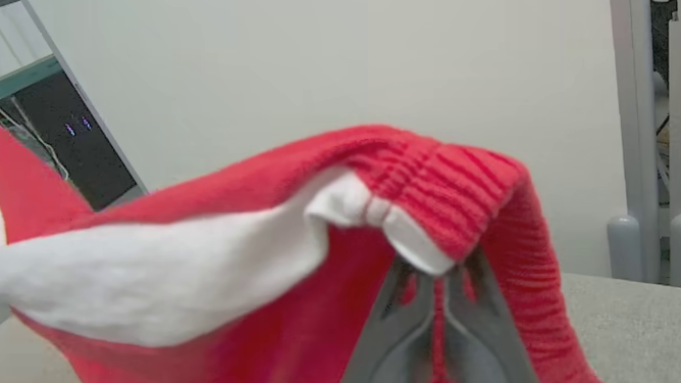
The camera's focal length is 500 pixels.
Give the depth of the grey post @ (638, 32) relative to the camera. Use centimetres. approximately 45.2 centimetres
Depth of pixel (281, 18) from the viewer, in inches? approximately 27.1 inches
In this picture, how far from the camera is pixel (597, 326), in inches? approximately 11.9 inches
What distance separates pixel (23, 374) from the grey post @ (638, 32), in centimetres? approximately 68.6 centimetres
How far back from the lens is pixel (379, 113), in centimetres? approximately 67.8 centimetres
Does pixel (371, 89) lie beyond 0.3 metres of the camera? yes
